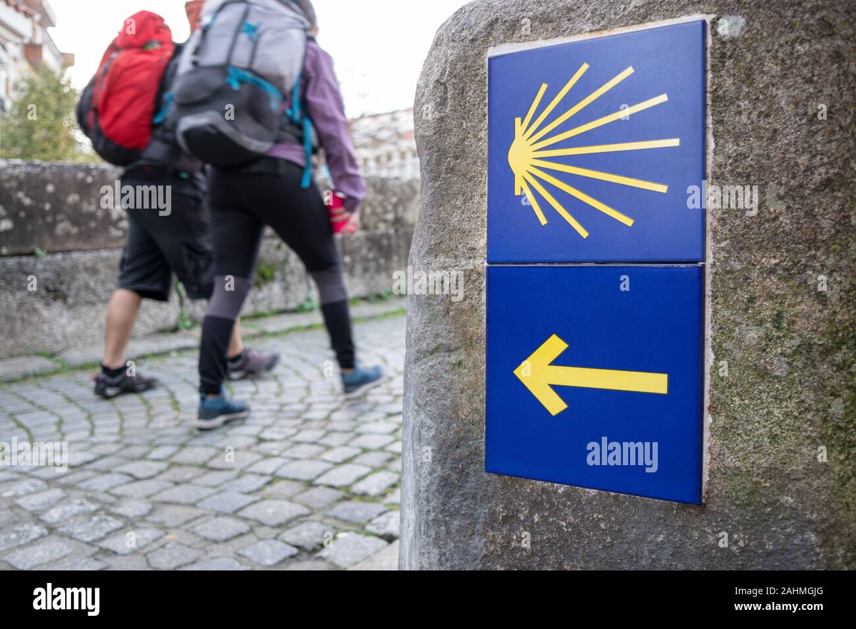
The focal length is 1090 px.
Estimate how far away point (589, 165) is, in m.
2.50
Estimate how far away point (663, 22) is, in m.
2.45
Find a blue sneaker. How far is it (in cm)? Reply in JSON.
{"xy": [219, 410], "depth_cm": 394.4}
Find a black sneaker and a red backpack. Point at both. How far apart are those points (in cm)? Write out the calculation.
Black sneaker: at (122, 384), depth ≈ 434.4 cm
Red backpack: at (127, 90), depth ≈ 402.4 cm
Difference in the image plane ≈ 111.0 cm
Depth difference = 434.4 - 402.4 = 32.0 cm
Distance = √(difference in the image plane² + depth difference²) = √(111.0² + 32.0²) = 115.5 cm
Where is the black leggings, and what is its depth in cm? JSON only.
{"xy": [242, 253], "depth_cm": 391.4}
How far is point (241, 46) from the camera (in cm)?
364.6
